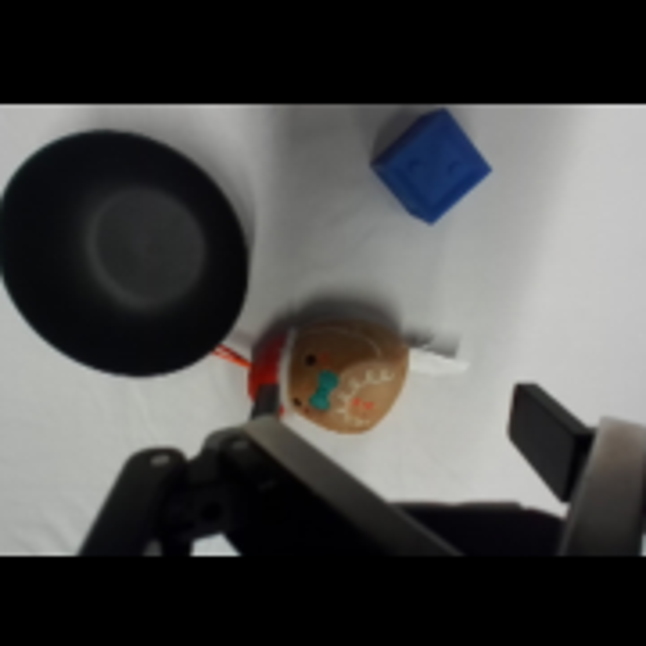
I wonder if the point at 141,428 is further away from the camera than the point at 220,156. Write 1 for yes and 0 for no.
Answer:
1
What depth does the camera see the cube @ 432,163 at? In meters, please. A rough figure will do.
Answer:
0.31 m.
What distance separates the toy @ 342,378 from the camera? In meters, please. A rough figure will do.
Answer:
0.33 m.
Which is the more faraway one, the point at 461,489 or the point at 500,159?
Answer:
The point at 461,489.
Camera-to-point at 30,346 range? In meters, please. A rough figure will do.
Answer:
0.38 m.
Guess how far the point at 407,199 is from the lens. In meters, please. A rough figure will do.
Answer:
0.32 m.
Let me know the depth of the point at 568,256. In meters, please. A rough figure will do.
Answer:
0.39 m.
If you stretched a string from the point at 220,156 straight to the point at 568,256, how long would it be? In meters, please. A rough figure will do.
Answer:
0.31 m.
